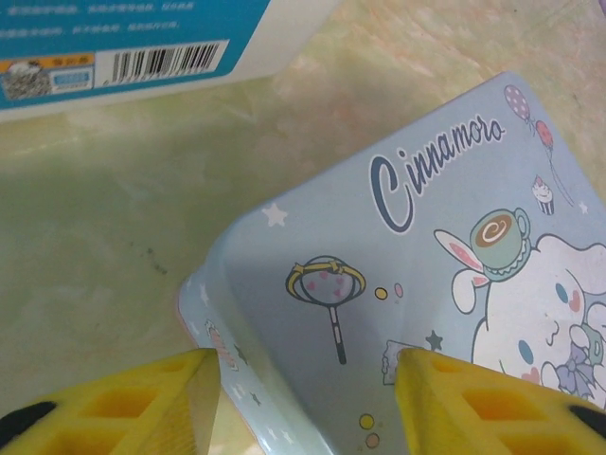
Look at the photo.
* **depth to the surface at <372, 81> (cm):** 23.8
* **the storage box at <114, 47> camera distance (cm):** 11.5
* **the tin at <426, 284> depth from viewpoint (cm):** 10.8
